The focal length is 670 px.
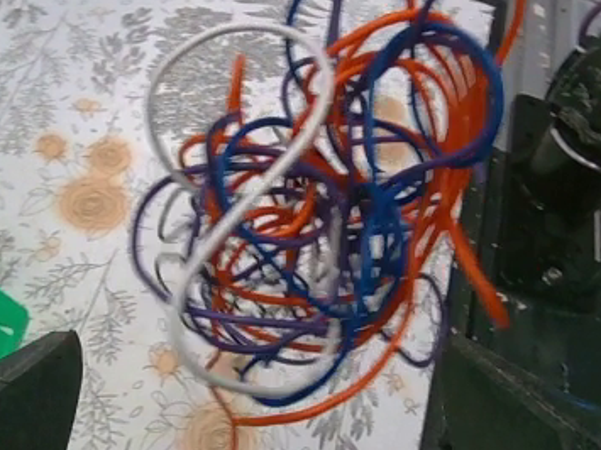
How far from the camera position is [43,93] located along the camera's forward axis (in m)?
0.47

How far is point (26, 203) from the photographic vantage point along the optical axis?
41.0 centimetres

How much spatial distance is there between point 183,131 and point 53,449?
0.37 meters

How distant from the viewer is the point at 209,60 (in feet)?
1.72

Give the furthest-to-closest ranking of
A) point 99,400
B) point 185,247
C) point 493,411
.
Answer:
point 185,247, point 99,400, point 493,411

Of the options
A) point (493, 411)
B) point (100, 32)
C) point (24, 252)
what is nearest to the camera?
point (493, 411)

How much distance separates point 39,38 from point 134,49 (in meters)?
0.07

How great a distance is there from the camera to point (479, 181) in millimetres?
512

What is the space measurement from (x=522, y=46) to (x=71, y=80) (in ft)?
1.30

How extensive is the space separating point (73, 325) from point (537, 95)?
1.411 ft

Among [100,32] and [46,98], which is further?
[100,32]

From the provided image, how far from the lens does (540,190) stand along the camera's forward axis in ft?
1.60

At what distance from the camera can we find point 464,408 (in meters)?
0.13

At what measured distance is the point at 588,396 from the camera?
0.42m

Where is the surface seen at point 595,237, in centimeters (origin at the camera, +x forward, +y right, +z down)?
(49.6, 21.5, 1.0)

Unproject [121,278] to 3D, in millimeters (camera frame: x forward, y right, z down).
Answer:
(393, -108, 32)

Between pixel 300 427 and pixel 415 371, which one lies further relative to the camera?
pixel 415 371

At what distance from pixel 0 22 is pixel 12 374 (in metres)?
0.47

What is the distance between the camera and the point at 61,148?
44.1 centimetres

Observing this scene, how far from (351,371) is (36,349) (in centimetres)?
28.6

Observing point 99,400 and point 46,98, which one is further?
point 46,98

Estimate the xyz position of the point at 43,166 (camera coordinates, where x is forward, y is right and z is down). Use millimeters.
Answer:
(429, -168, -38)

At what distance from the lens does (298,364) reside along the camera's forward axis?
0.38 metres
